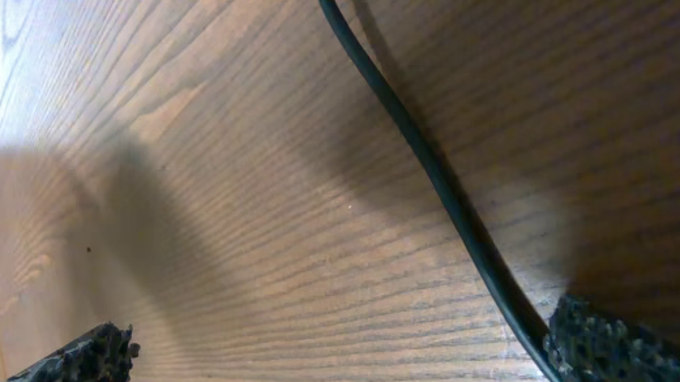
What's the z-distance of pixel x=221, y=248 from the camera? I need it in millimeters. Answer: approximately 195 mm
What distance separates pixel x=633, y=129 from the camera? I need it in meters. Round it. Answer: approximately 0.09 m
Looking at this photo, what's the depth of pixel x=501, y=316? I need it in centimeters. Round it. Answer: approximately 11 cm
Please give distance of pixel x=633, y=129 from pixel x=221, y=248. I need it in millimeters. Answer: approximately 163 mm
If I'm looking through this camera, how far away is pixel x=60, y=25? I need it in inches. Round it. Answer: approximately 13 in
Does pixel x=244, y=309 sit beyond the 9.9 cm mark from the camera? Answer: yes
